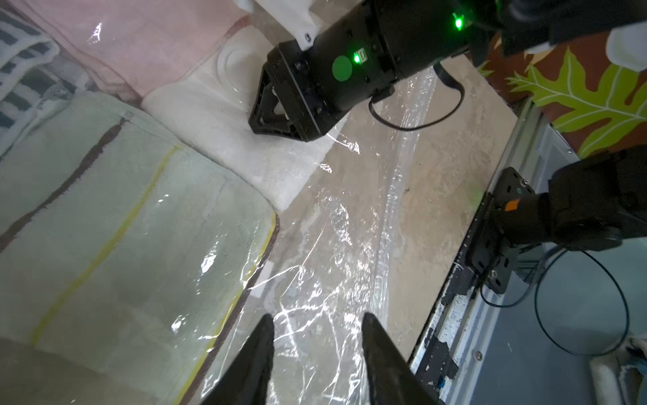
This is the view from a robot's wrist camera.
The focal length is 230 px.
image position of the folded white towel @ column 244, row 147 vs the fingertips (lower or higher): higher
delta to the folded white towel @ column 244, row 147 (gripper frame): left 79 mm, up 26 mm and forward 169 mm
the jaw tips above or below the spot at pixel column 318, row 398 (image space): above
